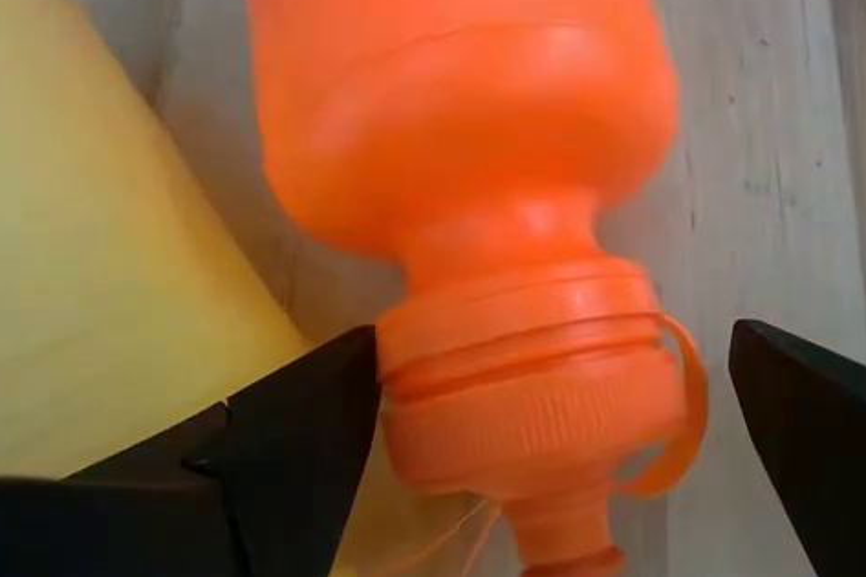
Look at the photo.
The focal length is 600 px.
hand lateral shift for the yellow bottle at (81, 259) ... left: 0.08 m
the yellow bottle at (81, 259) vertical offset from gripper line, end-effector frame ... up: 0.02 m
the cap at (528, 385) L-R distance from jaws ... left: 0.01 m
